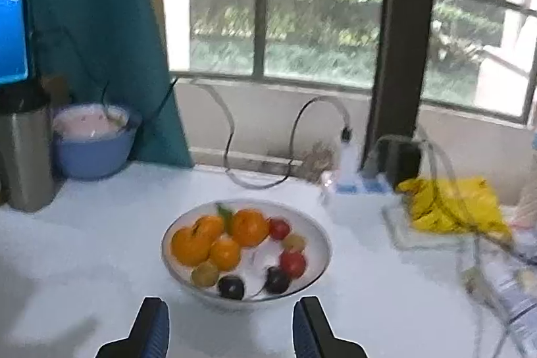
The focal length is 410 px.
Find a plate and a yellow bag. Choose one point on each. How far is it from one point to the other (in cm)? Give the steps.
Plate: pixel (255, 262), depth ≈ 44.2 cm
Yellow bag: pixel (438, 206), depth ≈ 44.5 cm
Offset across the image ≈ 23.2 cm
Depth offset = 44.5 - 44.2 = 0.3 cm
Straight-line distance = √(offset across the image² + depth offset²) = √(23.2² + 0.3²) = 23.2 cm
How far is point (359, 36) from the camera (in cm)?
185.9
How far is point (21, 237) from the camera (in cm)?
46.4
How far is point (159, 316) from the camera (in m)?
0.111
